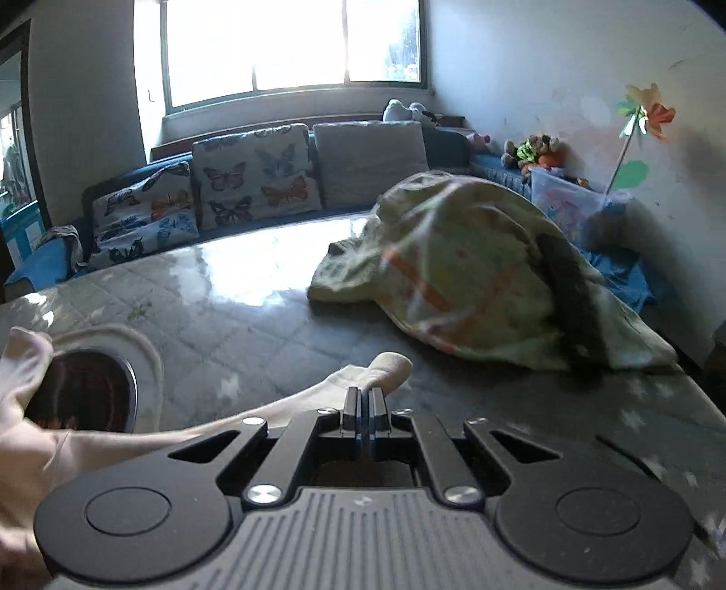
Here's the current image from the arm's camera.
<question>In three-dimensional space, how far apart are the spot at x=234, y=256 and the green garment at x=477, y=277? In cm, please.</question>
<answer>Somewhere around 30.9 cm.</answer>
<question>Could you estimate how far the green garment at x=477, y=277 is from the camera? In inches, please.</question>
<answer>Looks like 10.2 in.</answer>
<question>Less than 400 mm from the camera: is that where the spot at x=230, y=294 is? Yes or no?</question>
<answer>Yes.</answer>
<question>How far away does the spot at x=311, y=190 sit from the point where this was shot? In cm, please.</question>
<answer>Maybe 158.4 cm.</answer>
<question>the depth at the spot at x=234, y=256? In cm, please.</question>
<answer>41.7 cm.</answer>
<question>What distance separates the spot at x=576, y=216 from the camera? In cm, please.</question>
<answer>Depth: 107.0 cm.</answer>
